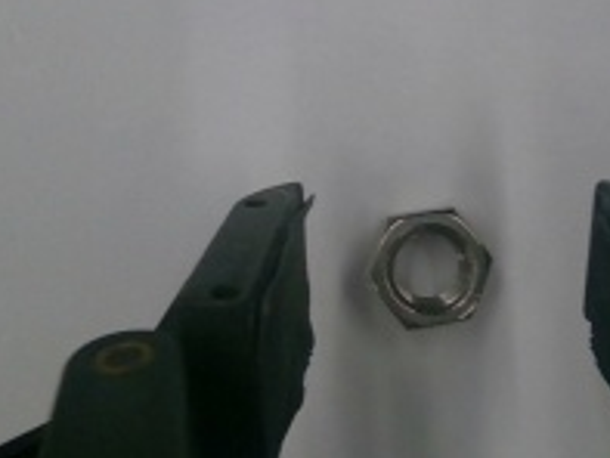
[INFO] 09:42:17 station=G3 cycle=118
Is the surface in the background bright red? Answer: No, it's pale grey.
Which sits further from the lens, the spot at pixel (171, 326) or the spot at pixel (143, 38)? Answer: spot at pixel (143, 38)
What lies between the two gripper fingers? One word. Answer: Nut
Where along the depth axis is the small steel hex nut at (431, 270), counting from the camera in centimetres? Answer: 12.9
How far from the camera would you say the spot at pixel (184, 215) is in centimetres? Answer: 13.3
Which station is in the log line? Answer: G3
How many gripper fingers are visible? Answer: Two
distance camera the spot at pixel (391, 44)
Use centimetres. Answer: 12.7
